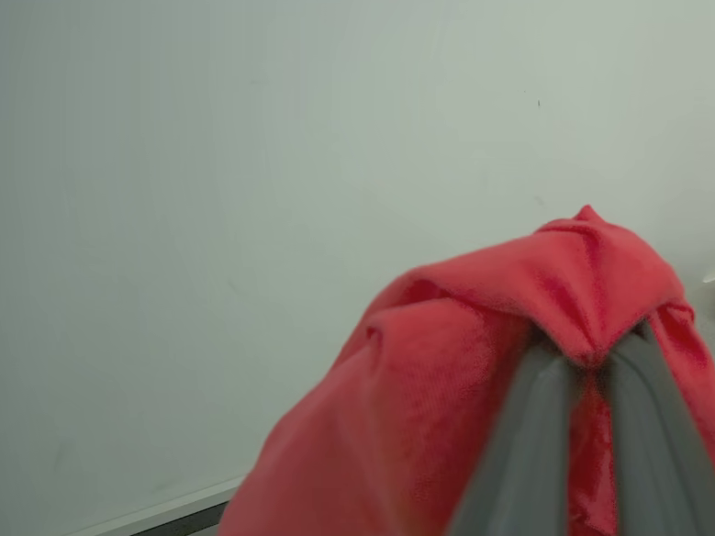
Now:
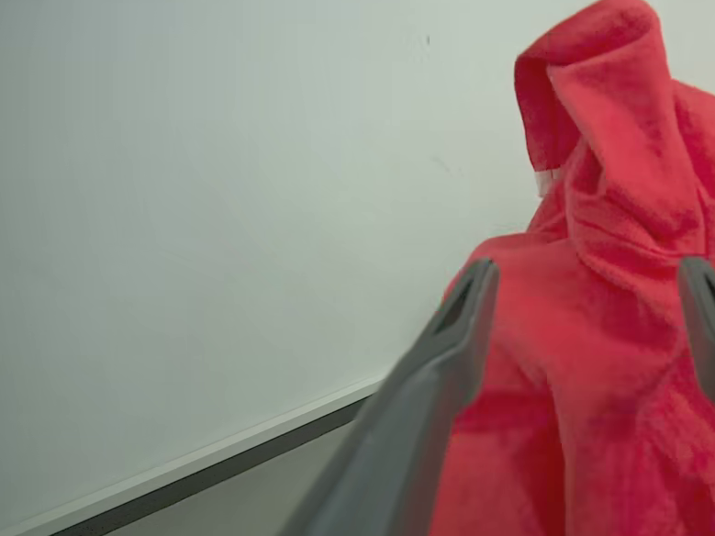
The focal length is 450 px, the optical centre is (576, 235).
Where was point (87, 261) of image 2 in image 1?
[277, 277]
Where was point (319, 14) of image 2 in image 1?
[456, 80]
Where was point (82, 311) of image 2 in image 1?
[269, 316]
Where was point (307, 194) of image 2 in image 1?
[437, 225]
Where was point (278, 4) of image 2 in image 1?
[426, 74]
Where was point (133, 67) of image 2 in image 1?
[321, 128]
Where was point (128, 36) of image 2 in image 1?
[320, 105]
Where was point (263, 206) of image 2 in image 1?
[404, 236]
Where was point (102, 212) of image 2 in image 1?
[291, 239]
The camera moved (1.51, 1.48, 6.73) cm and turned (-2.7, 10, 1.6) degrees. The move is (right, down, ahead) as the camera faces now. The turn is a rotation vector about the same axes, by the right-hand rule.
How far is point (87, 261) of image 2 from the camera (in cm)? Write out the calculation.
Same point in image 1: (277, 277)
Lens distortion: too large to triangulate
Depth ≈ 41.2 cm
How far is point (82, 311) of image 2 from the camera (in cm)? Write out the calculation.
Same point in image 1: (269, 316)
Lens distortion: too large to triangulate
Depth ≈ 42.2 cm
